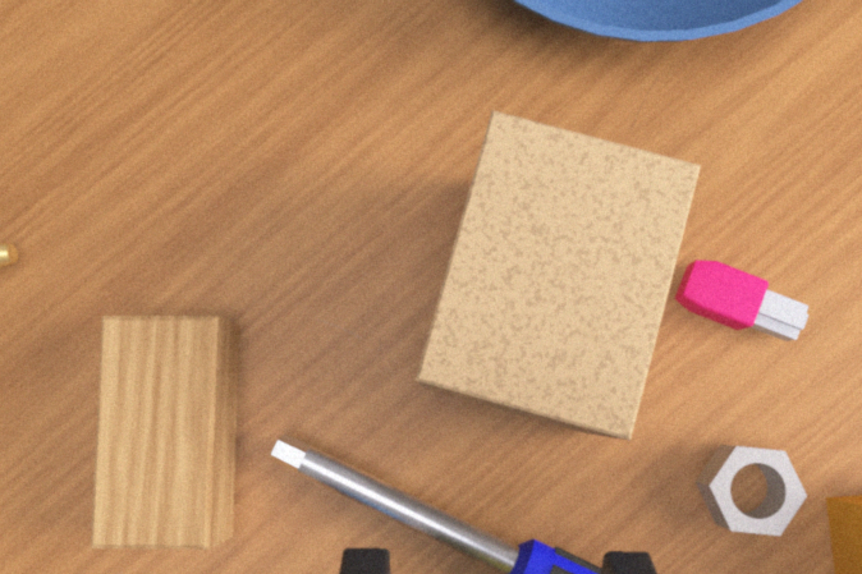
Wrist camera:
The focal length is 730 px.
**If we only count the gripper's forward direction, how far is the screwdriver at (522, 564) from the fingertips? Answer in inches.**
3.5 inches

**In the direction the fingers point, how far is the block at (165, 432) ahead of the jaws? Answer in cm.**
10.2 centimetres

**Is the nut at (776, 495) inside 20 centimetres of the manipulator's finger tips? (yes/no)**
yes

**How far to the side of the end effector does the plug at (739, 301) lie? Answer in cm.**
right by 8.7 centimetres

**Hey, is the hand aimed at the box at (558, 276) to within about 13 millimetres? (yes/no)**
no

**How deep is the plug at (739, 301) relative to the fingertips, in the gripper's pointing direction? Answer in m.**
0.131 metres

